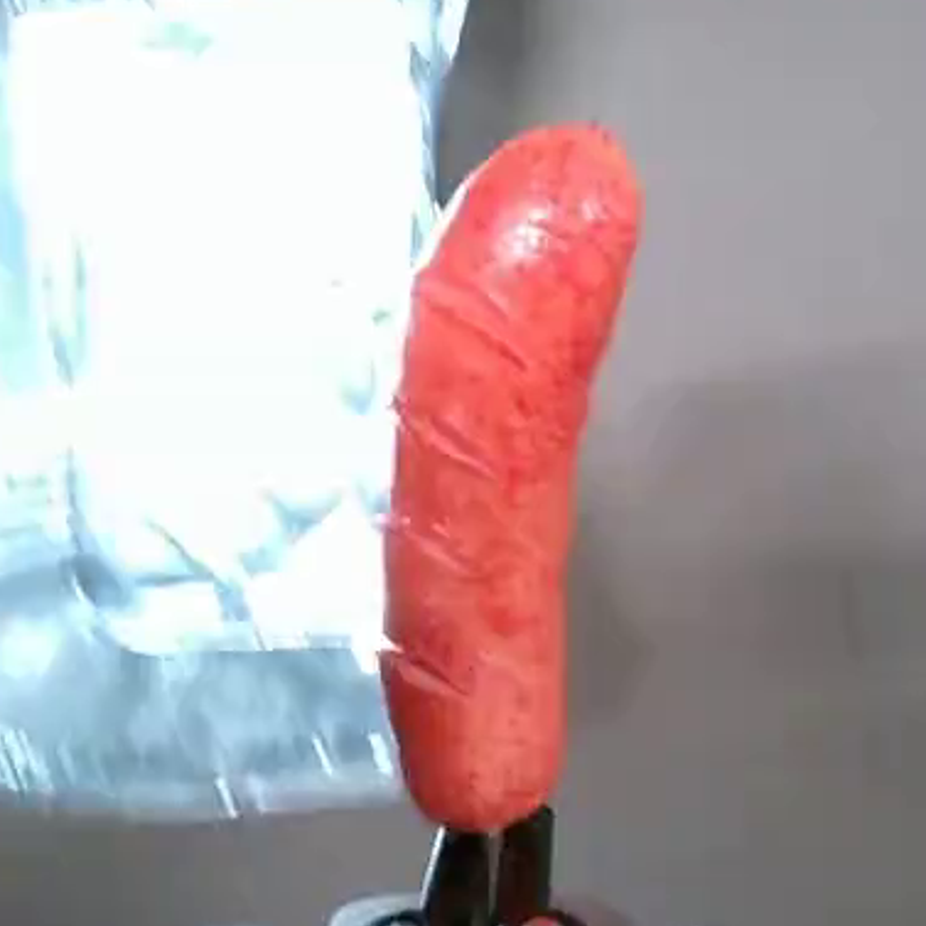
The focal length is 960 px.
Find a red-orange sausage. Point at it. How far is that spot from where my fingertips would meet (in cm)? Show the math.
Where the fingertips would meet: at (501, 855), depth ≈ 15.6 cm
Red-orange sausage: at (524, 276), depth ≈ 11.5 cm
Ahead = object depth - fingertip depth = 11.5 - 15.6 = -4.1 cm
Right of the fingertips ≈ 0.5 cm
Down from the fingertips ≈ -8.3 cm
Total distance = sqrt(ahead^2 + right^2 + down^2) = sqrt((-4.1)^2 + 0.5^2 + (-8.3)^2) = 9.3 cm
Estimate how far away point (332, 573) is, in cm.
26.3
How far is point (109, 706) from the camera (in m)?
0.25
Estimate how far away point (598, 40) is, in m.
0.25
